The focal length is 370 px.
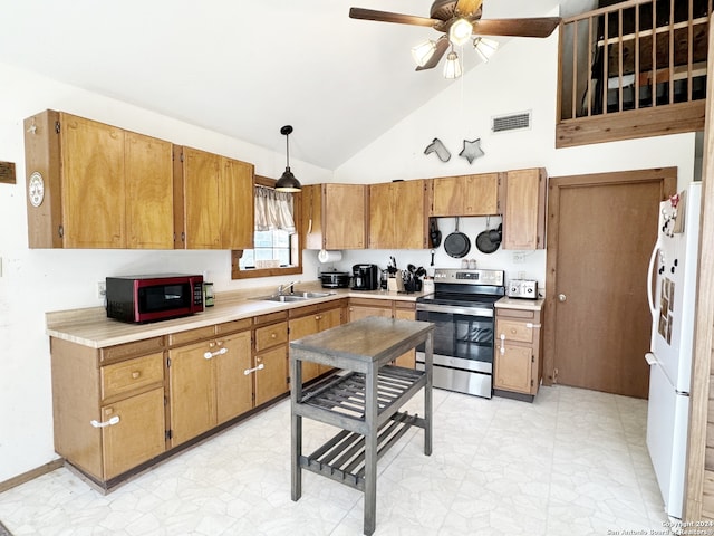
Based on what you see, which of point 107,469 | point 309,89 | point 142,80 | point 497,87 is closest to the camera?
point 107,469

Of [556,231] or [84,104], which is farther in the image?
[556,231]

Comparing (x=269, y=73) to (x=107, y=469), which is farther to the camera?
(x=269, y=73)

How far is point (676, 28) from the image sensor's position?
10.8 feet

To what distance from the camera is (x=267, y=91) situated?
10.2 feet

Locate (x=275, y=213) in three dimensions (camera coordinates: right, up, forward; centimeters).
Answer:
(-91, 60, 409)

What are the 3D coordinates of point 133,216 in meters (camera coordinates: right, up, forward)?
(-1.46, 0.34, 2.42)

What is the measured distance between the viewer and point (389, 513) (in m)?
2.03

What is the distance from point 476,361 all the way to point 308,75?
2.99 meters

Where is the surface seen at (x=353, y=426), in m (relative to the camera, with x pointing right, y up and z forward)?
(-0.02, -0.83, 1.95)

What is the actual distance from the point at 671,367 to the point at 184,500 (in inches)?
110

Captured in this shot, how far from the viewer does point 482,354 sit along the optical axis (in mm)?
3527

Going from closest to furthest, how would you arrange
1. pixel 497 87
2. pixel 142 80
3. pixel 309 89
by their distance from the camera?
pixel 142 80, pixel 309 89, pixel 497 87

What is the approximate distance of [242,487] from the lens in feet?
7.34

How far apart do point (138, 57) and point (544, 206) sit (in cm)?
350

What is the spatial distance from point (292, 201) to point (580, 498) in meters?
3.70

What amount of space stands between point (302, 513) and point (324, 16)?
3.21 meters

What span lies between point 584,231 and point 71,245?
4213 millimetres

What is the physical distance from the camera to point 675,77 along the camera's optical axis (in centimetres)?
369

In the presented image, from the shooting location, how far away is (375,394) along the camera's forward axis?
1.90 meters

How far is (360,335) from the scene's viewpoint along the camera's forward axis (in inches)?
91.5

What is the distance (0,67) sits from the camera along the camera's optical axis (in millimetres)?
2131
